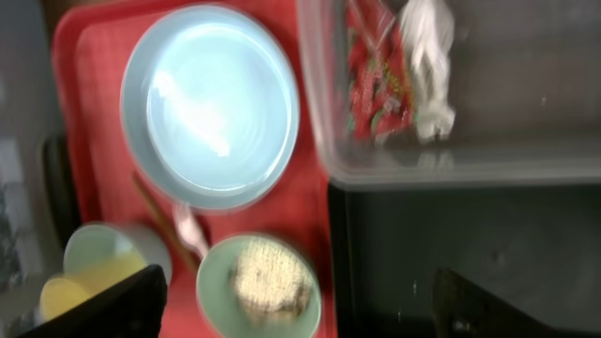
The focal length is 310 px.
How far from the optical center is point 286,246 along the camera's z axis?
0.885 ft

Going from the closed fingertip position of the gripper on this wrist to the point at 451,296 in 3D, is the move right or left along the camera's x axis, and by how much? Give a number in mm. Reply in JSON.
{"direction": "right", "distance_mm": 42}

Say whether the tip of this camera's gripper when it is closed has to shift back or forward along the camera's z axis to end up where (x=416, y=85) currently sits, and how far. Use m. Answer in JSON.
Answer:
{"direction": "forward", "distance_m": 0.119}

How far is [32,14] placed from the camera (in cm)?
32.6

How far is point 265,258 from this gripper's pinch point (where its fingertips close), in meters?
0.218

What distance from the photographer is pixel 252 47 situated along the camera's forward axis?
0.266 m

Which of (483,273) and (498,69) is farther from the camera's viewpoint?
(483,273)

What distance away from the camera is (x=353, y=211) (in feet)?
0.916

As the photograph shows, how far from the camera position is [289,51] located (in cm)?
26.9

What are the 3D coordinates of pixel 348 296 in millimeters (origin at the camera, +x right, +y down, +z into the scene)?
(49, 122, 290)

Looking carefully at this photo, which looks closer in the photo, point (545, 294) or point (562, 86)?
point (562, 86)

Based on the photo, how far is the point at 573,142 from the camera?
22.3cm

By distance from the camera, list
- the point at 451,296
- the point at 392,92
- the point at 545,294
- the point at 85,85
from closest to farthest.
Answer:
the point at 451,296 < the point at 392,92 < the point at 545,294 < the point at 85,85

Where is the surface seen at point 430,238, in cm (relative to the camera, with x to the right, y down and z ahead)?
(11.6, 6.2, 26.5)

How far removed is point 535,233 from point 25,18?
52.9 centimetres

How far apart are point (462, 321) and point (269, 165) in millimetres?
225

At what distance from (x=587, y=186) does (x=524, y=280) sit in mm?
88

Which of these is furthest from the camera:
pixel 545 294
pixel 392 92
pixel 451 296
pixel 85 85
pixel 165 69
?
pixel 85 85

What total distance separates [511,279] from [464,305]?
231 mm

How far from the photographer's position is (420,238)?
0.267 metres

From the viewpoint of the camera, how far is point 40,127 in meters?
0.333

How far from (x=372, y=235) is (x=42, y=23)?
42.0 centimetres

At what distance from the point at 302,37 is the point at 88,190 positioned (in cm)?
32.7

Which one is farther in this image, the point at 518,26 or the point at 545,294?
the point at 545,294

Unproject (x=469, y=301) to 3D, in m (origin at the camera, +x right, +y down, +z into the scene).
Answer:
(0.042, 0.033, 0.074)

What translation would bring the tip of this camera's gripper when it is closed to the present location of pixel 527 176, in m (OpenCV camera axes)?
(0.114, -0.031, 0.055)

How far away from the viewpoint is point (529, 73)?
22.2 centimetres
